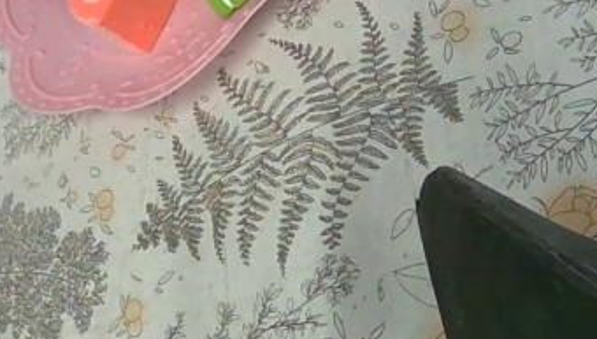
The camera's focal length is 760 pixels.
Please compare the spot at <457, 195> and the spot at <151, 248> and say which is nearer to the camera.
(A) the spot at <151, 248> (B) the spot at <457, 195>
(B) the spot at <457, 195>
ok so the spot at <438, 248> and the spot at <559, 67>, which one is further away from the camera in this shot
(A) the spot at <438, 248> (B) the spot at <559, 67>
(B) the spot at <559, 67>
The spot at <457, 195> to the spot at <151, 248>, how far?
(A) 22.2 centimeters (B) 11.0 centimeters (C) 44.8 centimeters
(A) 22.2 centimeters
